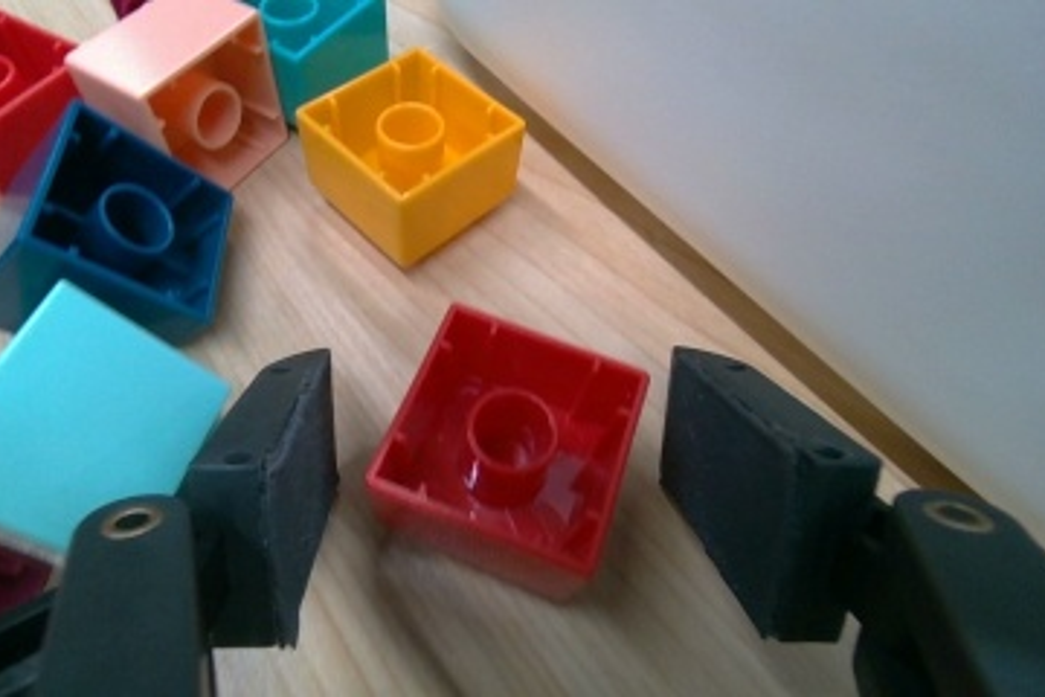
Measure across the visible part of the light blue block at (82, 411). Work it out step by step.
Physical span ≈ 3.1 cm
Endpoints: (5, 536), (136, 327)
Span in pixels = sqrt((136 - 5)^2 + (536 - 327)^2) = 247 px
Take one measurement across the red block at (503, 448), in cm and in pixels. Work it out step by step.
Physical span ≈ 3.2 cm
Endpoints: (397, 410), (618, 491)
Span in pixels = sqrt((618 - 397)^2 + (491 - 410)^2) = 235 px
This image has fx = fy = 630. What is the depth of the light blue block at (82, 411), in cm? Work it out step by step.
Depth = focal length * physical span / span in pixels = 630 * 3.1 / 247 = 7.9 cm
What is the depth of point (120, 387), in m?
0.089
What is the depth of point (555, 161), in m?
0.147
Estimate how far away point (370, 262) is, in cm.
13.0
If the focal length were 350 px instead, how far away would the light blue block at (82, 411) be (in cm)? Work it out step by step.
Depth = focal length * physical span / span in pixels = 350 * 3.1 / 247 = 4.4 cm
